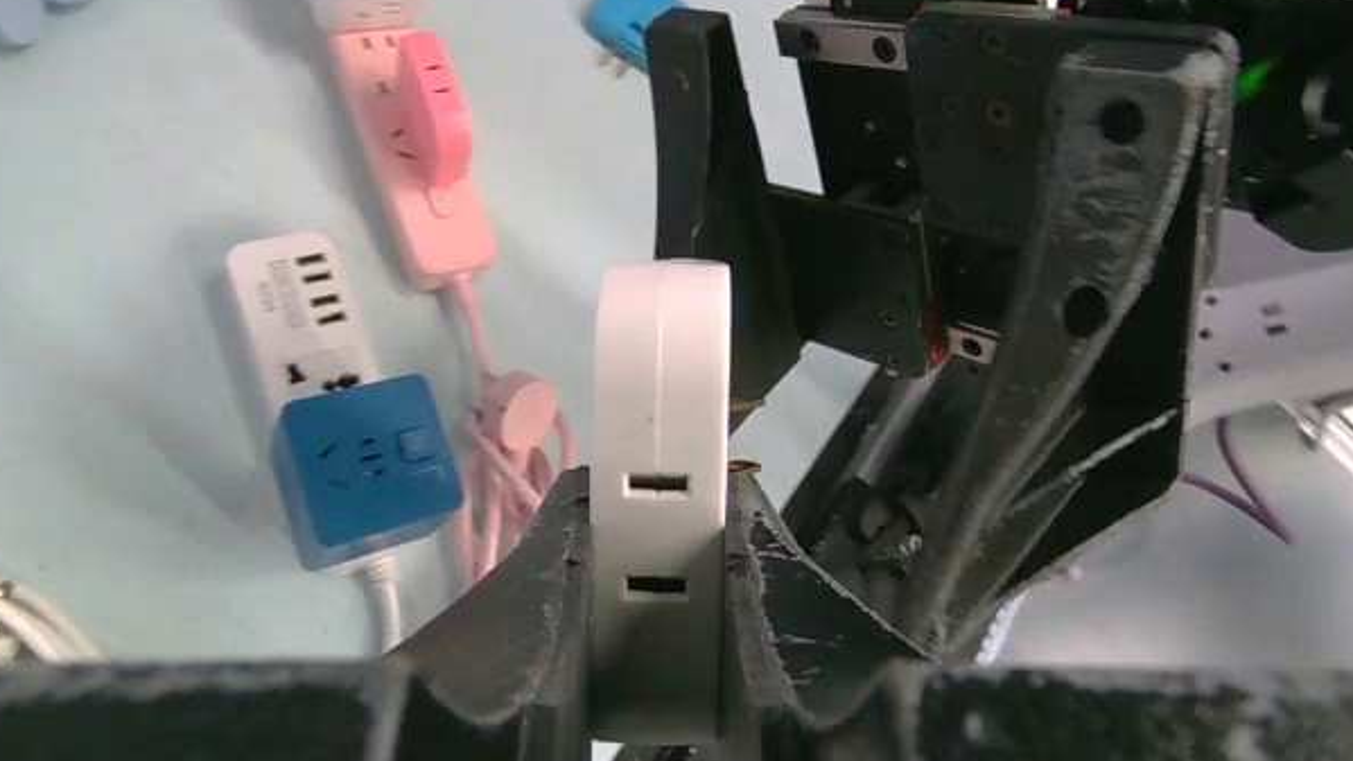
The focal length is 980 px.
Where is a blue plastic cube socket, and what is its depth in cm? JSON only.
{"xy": [362, 452], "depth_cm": 37.8}
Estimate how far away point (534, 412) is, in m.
0.465
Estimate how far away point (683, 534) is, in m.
0.114
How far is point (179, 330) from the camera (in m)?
0.456
